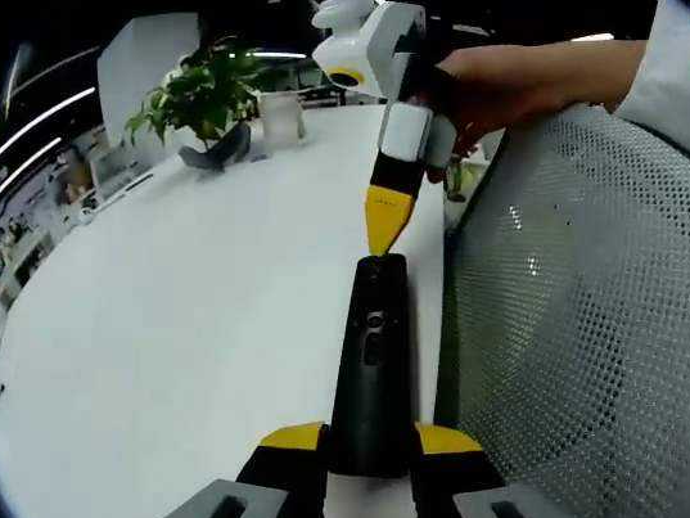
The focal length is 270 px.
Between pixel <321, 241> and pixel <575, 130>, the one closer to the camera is pixel <575, 130>.
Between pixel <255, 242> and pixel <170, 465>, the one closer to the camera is pixel <170, 465>.
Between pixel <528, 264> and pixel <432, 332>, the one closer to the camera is pixel <528, 264>.
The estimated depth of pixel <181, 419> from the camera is 0.125m.
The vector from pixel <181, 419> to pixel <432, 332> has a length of 0.171m.
